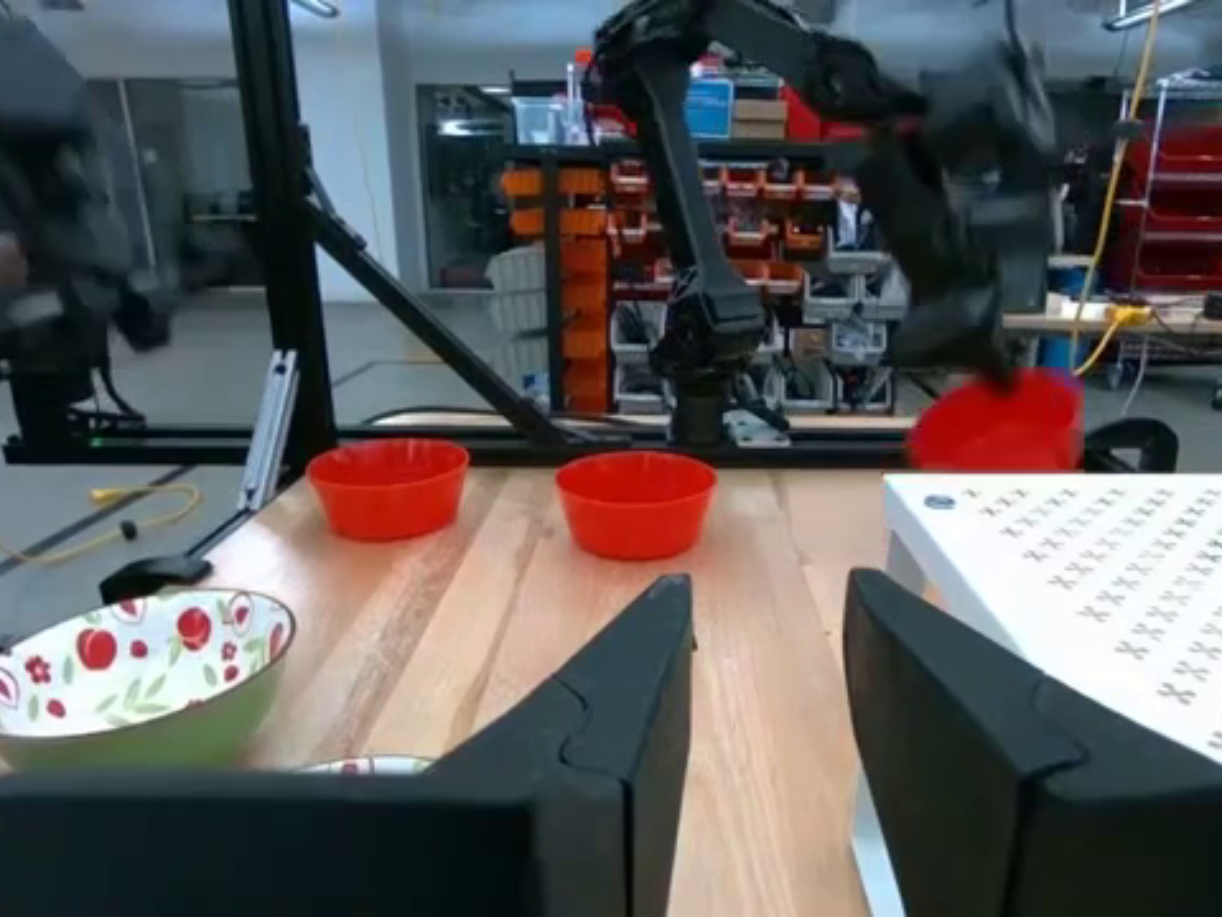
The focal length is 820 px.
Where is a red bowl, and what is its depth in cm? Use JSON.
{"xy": [408, 510], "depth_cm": 62.3}
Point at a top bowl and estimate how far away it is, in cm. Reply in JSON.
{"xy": [131, 689], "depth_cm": 39.3}
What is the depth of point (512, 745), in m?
0.061
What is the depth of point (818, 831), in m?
0.340
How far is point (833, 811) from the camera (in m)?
0.351
